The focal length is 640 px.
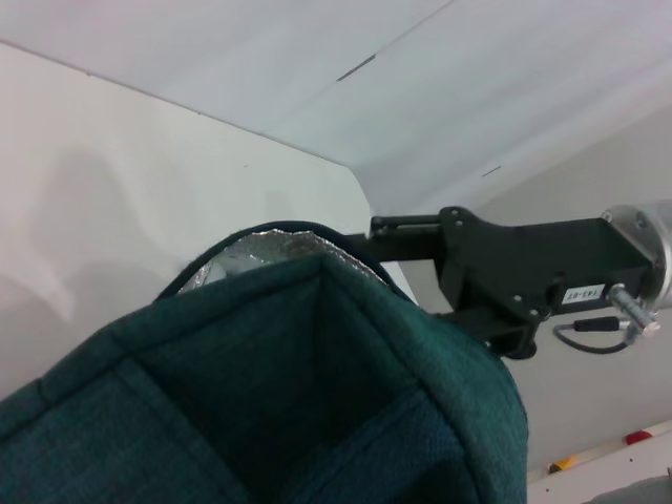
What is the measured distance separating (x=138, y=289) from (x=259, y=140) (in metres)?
0.344

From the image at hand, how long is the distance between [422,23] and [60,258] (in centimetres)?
39.8

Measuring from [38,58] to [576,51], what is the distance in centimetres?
65.8

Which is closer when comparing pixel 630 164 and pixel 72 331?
pixel 72 331

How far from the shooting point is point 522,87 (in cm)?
87.4

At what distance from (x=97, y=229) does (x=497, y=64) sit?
0.538 m

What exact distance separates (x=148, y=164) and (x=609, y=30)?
0.613 metres

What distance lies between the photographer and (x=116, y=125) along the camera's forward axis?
0.482m

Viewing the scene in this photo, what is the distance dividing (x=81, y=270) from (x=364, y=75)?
383 millimetres

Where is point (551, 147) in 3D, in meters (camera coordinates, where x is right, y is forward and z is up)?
(0.438, 1.264, 0.212)

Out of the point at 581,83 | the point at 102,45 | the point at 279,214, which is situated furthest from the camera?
the point at 581,83

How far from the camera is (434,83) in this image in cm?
74.2

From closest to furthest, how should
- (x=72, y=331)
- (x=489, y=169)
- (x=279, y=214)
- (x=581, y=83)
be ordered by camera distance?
(x=72, y=331), (x=279, y=214), (x=581, y=83), (x=489, y=169)

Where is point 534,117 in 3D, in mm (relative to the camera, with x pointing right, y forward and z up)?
(329, 1025, 220)

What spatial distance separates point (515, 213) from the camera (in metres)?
1.494

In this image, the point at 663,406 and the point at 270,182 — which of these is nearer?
the point at 270,182

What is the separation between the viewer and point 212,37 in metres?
0.493

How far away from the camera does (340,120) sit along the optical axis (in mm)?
741

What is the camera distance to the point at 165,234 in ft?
1.540

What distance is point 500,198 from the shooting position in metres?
1.501

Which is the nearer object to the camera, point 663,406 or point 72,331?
point 72,331

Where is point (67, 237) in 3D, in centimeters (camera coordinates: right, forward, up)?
(-15.4, 38.1, 1.0)

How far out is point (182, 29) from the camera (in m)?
0.471
